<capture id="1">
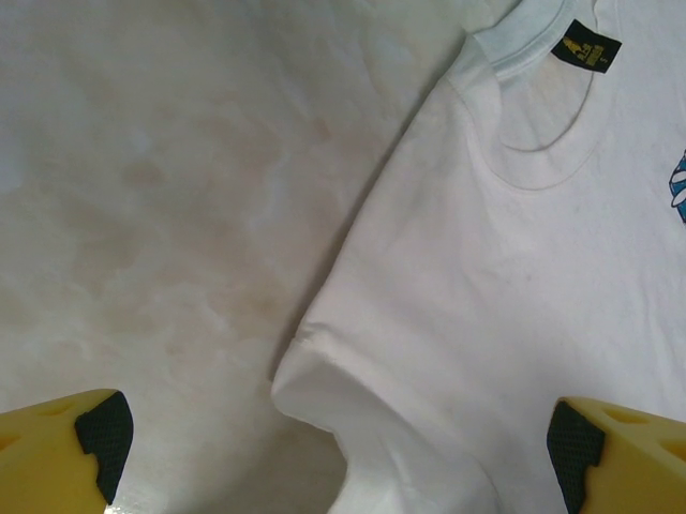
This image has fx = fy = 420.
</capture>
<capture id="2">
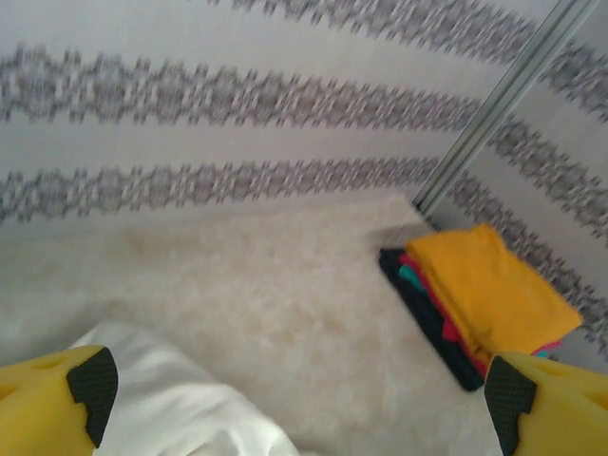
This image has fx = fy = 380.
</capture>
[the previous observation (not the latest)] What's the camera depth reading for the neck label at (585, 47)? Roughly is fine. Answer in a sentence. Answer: The camera is separated from the neck label at (585, 47) by 271 mm.
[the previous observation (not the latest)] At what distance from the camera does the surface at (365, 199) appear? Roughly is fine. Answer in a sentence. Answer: The distance between the lens and the surface at (365, 199) is 205 mm.
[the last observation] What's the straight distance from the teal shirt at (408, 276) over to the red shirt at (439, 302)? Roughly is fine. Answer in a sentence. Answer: A straight line from the teal shirt at (408, 276) to the red shirt at (439, 302) would be 65 mm long.
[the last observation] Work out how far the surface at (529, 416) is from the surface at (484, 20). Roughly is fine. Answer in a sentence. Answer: Between the surface at (529, 416) and the surface at (484, 20), the distance is 606 mm.
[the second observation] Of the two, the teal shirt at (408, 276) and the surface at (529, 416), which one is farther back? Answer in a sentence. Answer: Of the teal shirt at (408, 276) and the surface at (529, 416), the camera is farther from the teal shirt at (408, 276).
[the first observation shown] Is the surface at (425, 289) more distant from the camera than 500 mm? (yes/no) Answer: no
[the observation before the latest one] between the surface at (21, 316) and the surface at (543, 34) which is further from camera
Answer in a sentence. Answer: Of the two, the surface at (21, 316) and the surface at (543, 34), the farther is the surface at (543, 34).
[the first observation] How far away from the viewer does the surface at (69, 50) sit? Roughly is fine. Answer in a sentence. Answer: The photo places the surface at (69, 50) at a depth of 144 mm.
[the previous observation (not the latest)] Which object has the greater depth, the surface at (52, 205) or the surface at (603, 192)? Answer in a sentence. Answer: From the camera's viewpoint, the farther of the surface at (52, 205) and the surface at (603, 192) is the surface at (603, 192).
